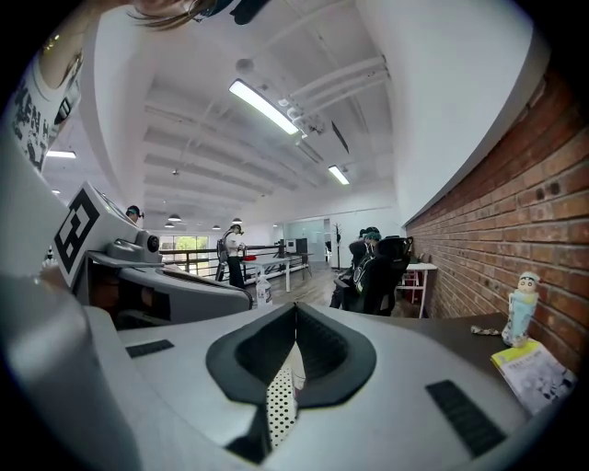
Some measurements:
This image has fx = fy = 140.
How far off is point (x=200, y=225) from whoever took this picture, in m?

5.39 m

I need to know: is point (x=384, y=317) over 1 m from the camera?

nope

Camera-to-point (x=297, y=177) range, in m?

4.74 m

